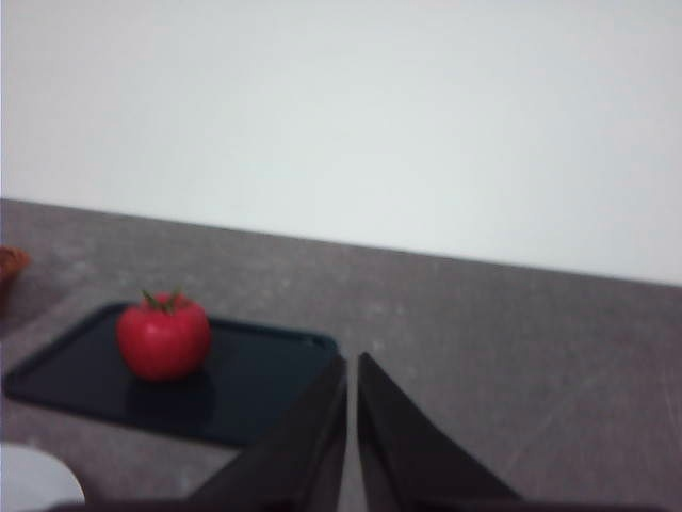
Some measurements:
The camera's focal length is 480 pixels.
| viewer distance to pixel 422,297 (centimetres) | 61.5 |
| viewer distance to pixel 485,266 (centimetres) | 71.8 |
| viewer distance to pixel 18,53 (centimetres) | 75.5 |
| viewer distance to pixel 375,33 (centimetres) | 64.7 |
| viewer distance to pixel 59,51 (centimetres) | 74.2 |
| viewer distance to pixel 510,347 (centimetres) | 52.2 |
